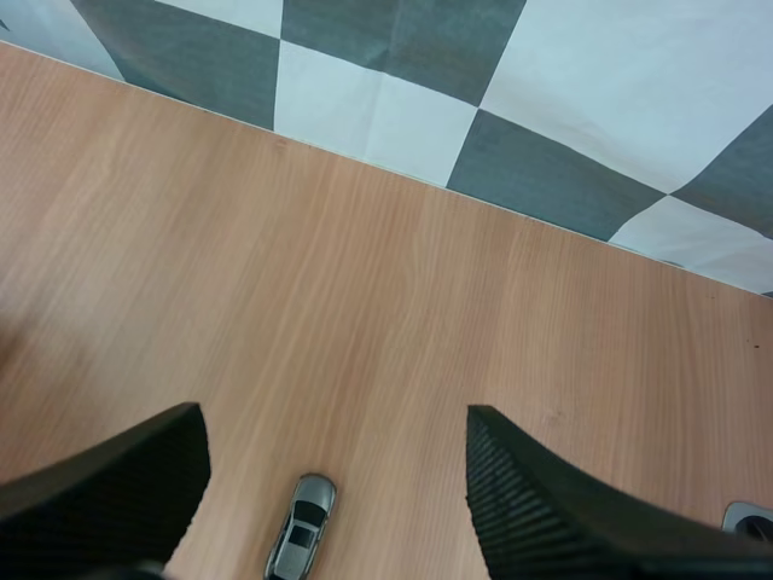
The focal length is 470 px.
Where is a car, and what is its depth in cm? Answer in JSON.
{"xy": [291, 558], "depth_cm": 27.6}
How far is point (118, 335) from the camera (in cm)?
32.3
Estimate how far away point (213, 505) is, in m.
0.30
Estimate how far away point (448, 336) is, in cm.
36.5
